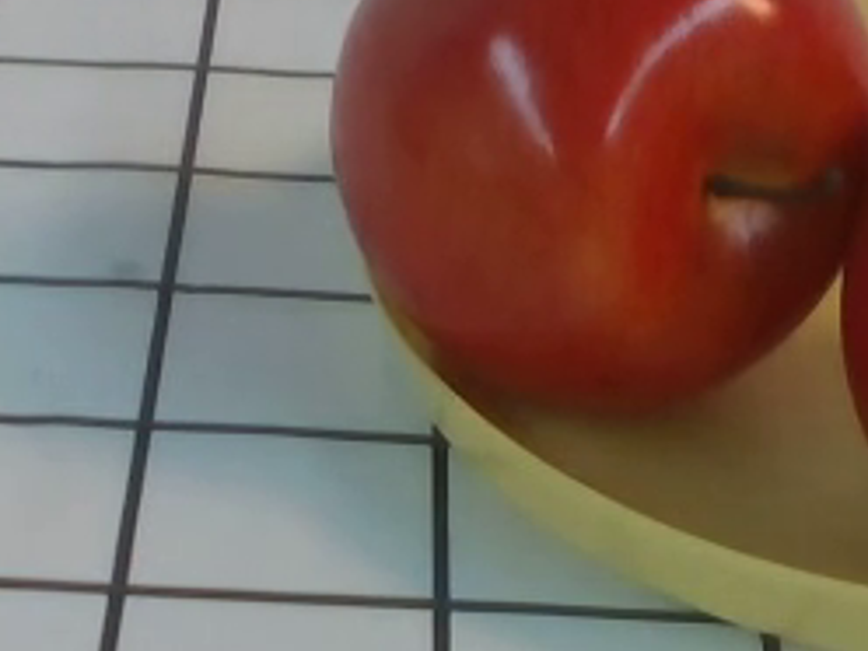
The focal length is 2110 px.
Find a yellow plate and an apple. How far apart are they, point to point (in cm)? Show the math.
Yellow plate: pixel (747, 505), depth ≈ 33.4 cm
Apple: pixel (607, 103), depth ≈ 29.2 cm
Gap across the image ≈ 6.1 cm
Depth gap = 33.4 - 29.2 = 4.2 cm
Total distance = √(gap across the image² + depth gap²) = √(6.1² + 4.2²) = 7.4 cm
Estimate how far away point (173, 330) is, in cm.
37.2
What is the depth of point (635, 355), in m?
0.313
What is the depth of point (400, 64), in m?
0.308
